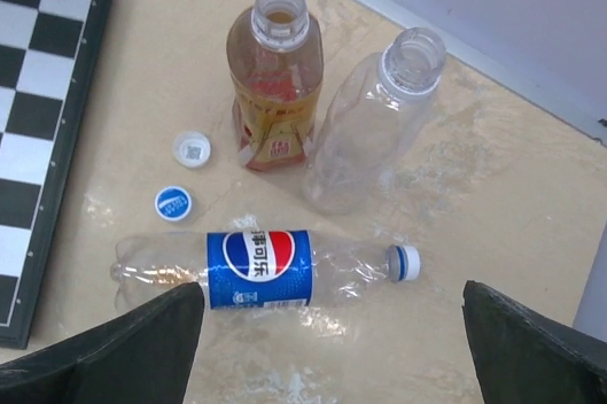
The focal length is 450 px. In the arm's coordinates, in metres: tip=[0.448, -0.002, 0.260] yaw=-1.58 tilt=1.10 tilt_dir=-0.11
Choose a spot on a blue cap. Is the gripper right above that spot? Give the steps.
Blue cap: pixel (172, 203)
Going straight down, the gripper lands at: (277, 319)
Gap right in the picture ≈ -0.089 m
Gap up in the picture ≈ 0.090 m
Picture right, in the arm's axes = (cos(yaw), sin(yaw)) = (cos(-1.58), sin(-1.58)) = (-0.009, -1.000)
Picture up, in the arm's axes = (-sin(yaw), cos(yaw)) = (1.000, -0.009)
Move = gap right × picture right + gap up × picture up = -0.089 × (-0.009, -1.000) + 0.090 × (1.000, -0.009) = (0.091, 0.088) m
New position = tip + move = (0.448, -0.002) + (0.091, 0.088) = (0.539, 0.086) m
Distance to move = √(0.091² + 0.088²) = 0.127 m
Lined up (within 0.02 m)? 0.127 ≥ 0.02, so no
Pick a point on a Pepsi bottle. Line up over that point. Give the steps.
Pepsi bottle: pixel (277, 269)
Going straight down, the gripper lands at: (277, 319)
Gap right in the picture ≈ -0.005 m
Gap up in the picture ≈ 0.034 m
Picture right, in the arm's axes = (cos(yaw), sin(yaw)) = (cos(-1.58), sin(-1.58)) = (-0.009, -1.000)
Picture up, in the arm's axes = (-sin(yaw), cos(yaw)) = (1.000, -0.009)
Move = gap right × picture right + gap up × picture up = -0.005 × (-0.009, -1.000) + 0.034 × (1.000, -0.009) = (0.034, 0.005) m
New position = tip + move = (0.448, -0.002) + (0.034, 0.005) = (0.482, 0.003) m
Distance to move = √(0.034² + 0.005²) = 0.034 m
Lined up before the move (within 0.02 m)? 0.034 ≥ 0.02, so no
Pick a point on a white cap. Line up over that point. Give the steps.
White cap: pixel (191, 146)
Going straight down, the gripper lands at: (277, 319)
Gap right in the picture ≈ -0.078 m
Gap up in the picture ≈ 0.142 m
Picture right, in the arm's axes = (cos(yaw), sin(yaw)) = (cos(-1.58), sin(-1.58)) = (-0.009, -1.000)
Picture up, in the arm's axes = (-sin(yaw), cos(yaw)) = (1.000, -0.009)
Move = gap right × picture right + gap up × picture up = -0.078 × (-0.009, -1.000) + 0.142 × (1.000, -0.009) = (0.143, 0.077) m
New position = tip + move = (0.448, -0.002) + (0.143, 0.077) = (0.591, 0.075) m
Distance to move = √(0.143² + 0.077²) = 0.162 m
Lined up before the move (within 0.02 m)? 0.162 ≥ 0.02, so no
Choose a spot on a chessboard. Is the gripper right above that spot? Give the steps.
Chessboard: pixel (32, 13)
Going straight down, the gripper lands at: (277, 319)
Gap right in the picture ≈ -0.206 m
Gap up in the picture ≈ 0.239 m
Picture right, in the arm's axes = (cos(yaw), sin(yaw)) = (cos(-1.58), sin(-1.58)) = (-0.009, -1.000)
Picture up, in the arm's axes = (-sin(yaw), cos(yaw)) = (1.000, -0.009)
Move = gap right × picture right + gap up × picture up = -0.206 × (-0.009, -1.000) + 0.239 × (1.000, -0.009) = (0.241, 0.204) m
New position = tip + move = (0.448, -0.002) + (0.241, 0.204) = (0.689, 0.202) m
Distance to move = √(0.241² + 0.204²) = 0.316 m
Lined up (within 0.02 m)? 0.316 ≥ 0.02, so no
